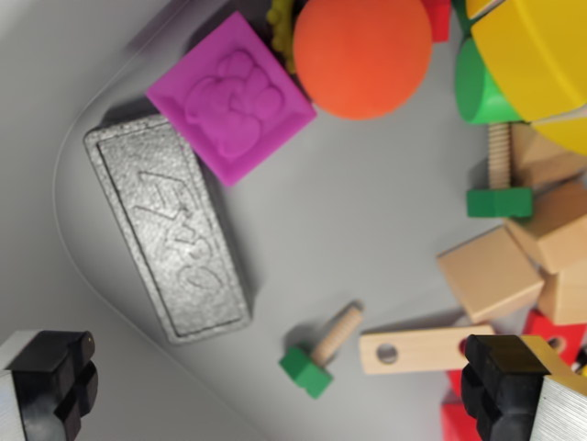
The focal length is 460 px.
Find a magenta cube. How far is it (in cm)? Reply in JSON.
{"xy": [231, 100], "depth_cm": 19.5}
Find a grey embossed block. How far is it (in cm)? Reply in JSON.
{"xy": [148, 169], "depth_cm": 22.8}
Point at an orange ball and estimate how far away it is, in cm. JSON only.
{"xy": [361, 50], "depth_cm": 17.7}
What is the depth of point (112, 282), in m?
0.26
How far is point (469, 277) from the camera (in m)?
0.27
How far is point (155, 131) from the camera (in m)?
0.22
